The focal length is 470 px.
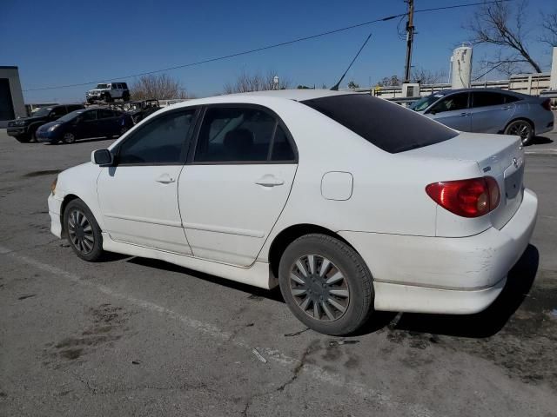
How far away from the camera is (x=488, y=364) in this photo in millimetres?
2768

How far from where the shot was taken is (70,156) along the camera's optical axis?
1570 centimetres

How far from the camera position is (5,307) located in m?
3.95

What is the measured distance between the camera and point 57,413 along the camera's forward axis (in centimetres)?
257

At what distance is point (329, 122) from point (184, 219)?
4.65 ft

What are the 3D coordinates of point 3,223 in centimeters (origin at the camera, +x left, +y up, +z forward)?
(406, -22, 693)

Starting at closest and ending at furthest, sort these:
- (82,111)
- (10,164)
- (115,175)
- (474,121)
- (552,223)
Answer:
(115,175) < (552,223) < (474,121) < (10,164) < (82,111)

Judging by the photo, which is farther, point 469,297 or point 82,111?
point 82,111

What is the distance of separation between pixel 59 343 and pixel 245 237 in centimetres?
151

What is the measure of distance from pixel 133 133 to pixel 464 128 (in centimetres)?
899

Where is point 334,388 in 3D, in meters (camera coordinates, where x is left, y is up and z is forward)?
(-0.32, -1.02, 2.65)

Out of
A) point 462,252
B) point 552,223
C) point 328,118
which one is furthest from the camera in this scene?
point 552,223

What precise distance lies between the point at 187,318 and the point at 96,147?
54.4 feet

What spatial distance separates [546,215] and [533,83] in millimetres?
22713

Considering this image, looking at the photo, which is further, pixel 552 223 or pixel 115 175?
pixel 552 223

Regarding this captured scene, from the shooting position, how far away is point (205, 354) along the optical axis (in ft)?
10.1

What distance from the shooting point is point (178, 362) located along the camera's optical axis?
2986mm

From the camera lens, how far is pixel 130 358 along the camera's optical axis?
307cm

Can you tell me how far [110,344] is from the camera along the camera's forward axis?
3.27m

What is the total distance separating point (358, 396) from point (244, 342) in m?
0.93

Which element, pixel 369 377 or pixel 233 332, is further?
pixel 233 332

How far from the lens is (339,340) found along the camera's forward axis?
3.14 meters

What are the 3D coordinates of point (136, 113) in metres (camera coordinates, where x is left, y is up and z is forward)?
(7.88, 5.28, 26.03)
